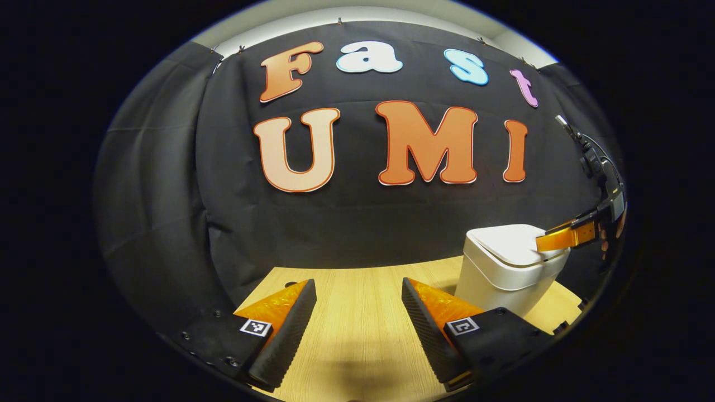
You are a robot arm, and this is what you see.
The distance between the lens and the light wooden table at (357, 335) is 35.5 cm.
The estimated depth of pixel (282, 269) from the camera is 69.3 cm.
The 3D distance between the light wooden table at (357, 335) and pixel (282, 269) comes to 47.4 cm.
